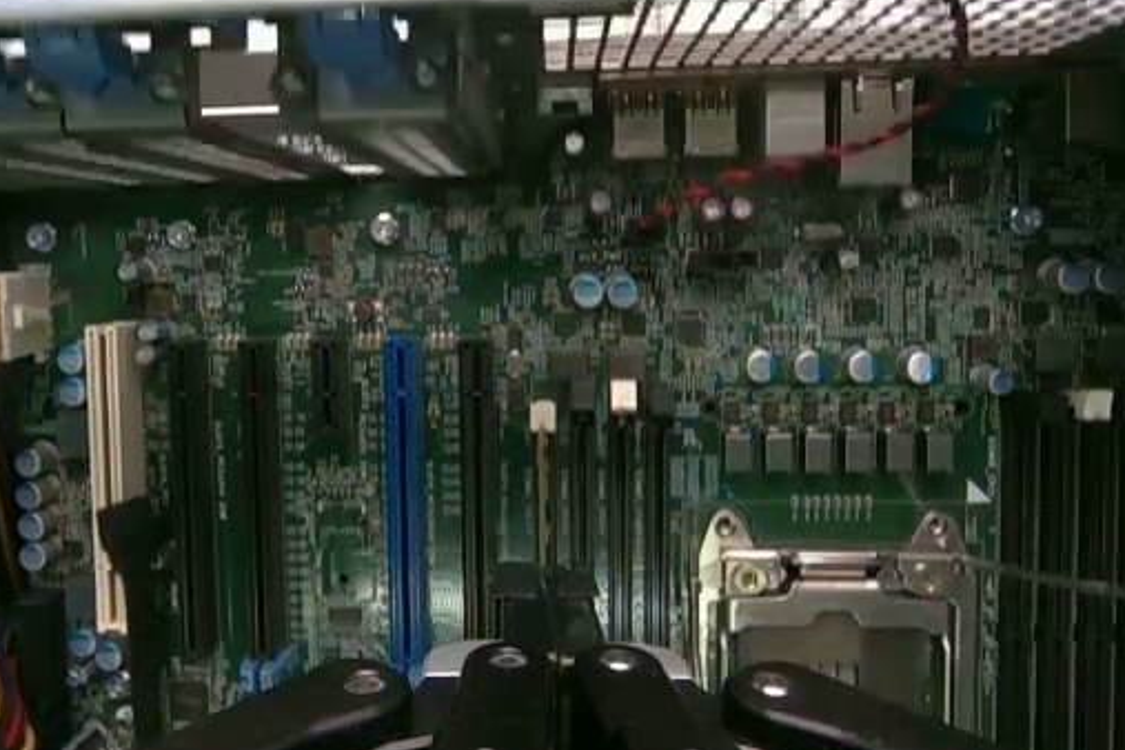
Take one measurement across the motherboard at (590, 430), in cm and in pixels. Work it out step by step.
Physical size ≈ 29.0 cm
Edge pixels: (21, 457), (1120, 406)
Size in the image = sqrt((1120 - 21)^2 + (457 - 406)^2) = 1100 px
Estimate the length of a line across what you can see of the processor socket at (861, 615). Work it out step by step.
Physical size ≈ 7.5 cm
Edge pixels: (699, 607), (978, 622)
Size in the image = sqrt((978 - 699)^2 + (622 - 607)^2) = 279 px
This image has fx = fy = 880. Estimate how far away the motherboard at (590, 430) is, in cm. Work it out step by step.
Distance = focal length * physical size / size in the image = 880 * 29.0 / 1100 = 23.2 cm
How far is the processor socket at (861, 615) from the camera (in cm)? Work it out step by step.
Distance = focal length * physical size / size in the image = 880 * 7.5 / 279 = 23.7 cm
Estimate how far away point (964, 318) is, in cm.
23.1
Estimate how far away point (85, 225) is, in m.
0.249
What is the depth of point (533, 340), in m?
0.241
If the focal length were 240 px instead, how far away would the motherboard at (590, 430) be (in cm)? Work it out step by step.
Distance = focal length * physical size / size in the image = 240 * 29.0 / 1100 = 6.3 cm
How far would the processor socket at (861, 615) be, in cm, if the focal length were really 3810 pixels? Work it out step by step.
Distance = focal length * physical size / size in the image = 3810 * 7.5 / 279 = 102.4 cm
